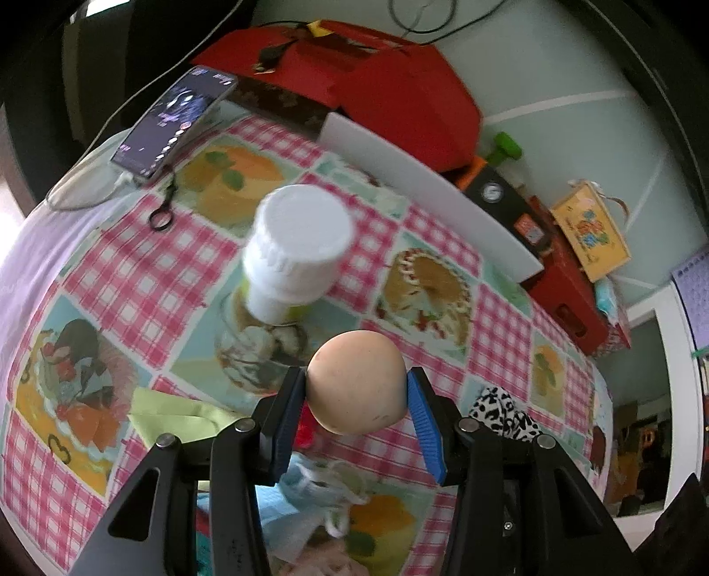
**Work out how far the glossy checked tablecloth @ (186, 248) is from the camera's viewpoint. Tell me briefly.**
The camera is separated from the glossy checked tablecloth @ (186, 248) by 19.0 centimetres.

**Distance, the bench @ (133, 275) to the white plastic bottle @ (301, 248)? Tell me briefly.**
Taking depth into account, the bench @ (133, 275) and the white plastic bottle @ (301, 248) are 15.5 centimetres apart.

**By what amount is the spot at (396, 526) deeper than the beige ball @ (357, 381)? Tell me briefly.**
Depth-wise, the spot at (396, 526) exceeds the beige ball @ (357, 381) by 5.5 centimetres.

**How far does the camera sit from the bench @ (133, 275)? Tell me briefly.**
The range from the camera to the bench @ (133, 275) is 16.1 centimetres.

**camera to the white plastic bottle @ (301, 248) distance pls
Tell me briefly.**
The range from the camera to the white plastic bottle @ (301, 248) is 11.9 centimetres.

